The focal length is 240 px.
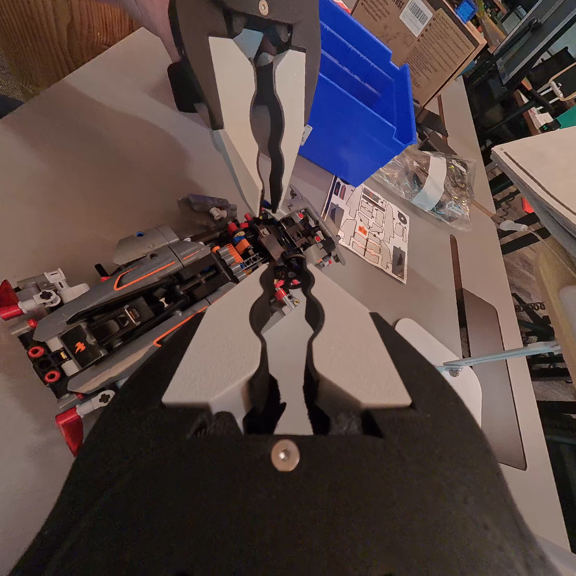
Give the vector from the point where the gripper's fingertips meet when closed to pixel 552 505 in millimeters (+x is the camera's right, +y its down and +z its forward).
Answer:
(361, 312, 178)

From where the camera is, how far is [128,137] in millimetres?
250

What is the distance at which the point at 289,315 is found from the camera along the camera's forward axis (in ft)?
0.85

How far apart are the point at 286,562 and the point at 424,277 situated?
1.379ft

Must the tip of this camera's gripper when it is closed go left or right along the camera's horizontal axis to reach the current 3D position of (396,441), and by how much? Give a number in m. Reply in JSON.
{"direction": "right", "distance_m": 0.024}

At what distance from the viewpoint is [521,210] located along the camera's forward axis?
117.23 inches

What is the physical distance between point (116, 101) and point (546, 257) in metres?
0.44

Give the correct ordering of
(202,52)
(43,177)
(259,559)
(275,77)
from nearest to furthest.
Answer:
1. (259,559)
2. (202,52)
3. (275,77)
4. (43,177)

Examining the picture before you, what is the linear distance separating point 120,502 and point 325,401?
51mm

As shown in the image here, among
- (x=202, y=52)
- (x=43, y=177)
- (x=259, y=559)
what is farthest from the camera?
(x=43, y=177)

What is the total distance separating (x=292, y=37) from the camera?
0.491 feet

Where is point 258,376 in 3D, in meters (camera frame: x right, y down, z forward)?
(-0.009, 0.026, 0.071)

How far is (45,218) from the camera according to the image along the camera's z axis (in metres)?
0.19

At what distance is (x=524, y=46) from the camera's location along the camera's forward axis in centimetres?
100.0

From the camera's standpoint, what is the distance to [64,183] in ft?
0.69

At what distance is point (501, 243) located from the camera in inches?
85.48

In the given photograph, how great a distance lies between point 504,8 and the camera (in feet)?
13.82

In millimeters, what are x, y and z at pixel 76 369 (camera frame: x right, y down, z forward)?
(-120, 46, 138)

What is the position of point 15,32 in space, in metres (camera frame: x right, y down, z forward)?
(-0.458, -0.430, 0.407)

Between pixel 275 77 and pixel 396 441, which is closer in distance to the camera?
pixel 396 441

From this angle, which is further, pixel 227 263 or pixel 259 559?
pixel 227 263

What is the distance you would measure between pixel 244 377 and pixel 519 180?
30.1cm

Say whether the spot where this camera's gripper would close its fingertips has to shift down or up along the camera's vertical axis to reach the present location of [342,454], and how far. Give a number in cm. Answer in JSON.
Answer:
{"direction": "down", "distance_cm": 4.9}

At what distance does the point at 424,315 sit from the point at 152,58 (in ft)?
1.63

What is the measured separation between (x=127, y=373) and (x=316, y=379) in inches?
5.11

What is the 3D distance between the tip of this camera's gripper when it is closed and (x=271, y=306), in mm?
93
